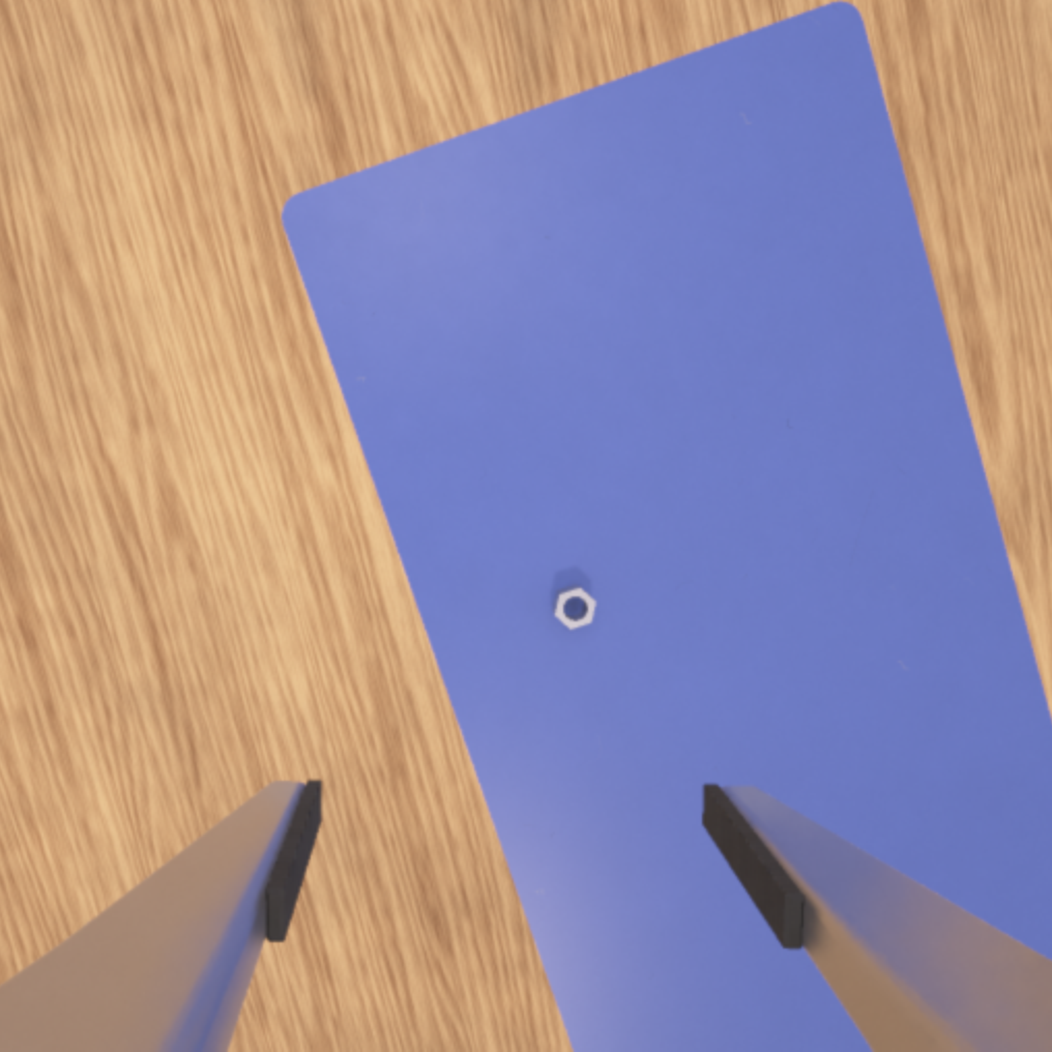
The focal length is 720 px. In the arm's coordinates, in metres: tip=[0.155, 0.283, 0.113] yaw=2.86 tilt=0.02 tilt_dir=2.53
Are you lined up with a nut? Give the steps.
Nut: pixel (582, 614)
Spot straight below the gripper: (462, 577)
Offset right in the picture: about 0.042 m
Offset up in the picture: about -0.012 m
Picture right, in the arm's axes = (cos(yaw), sin(yaw)) = (cos(2.86), sin(2.86)) = (-0.961, 0.278)
Picture up, in the arm's axes = (-sin(yaw), cos(yaw)) = (-0.278, -0.961)
Move = offset right * picture right + offset up * picture up = 0.042 * (-0.961, 0.278) + (-0.012) * (-0.278, -0.961) = (-0.037, 0.023) m
New position = tip + move = (0.155, 0.283) + (-0.037, 0.023) = (0.118, 0.306) m
Length of the move = sqrt((-0.037)^2 + 0.023^2) = 0.044 m
Lined up (within 0.02 m)? 0.044 >= 0.02, so no
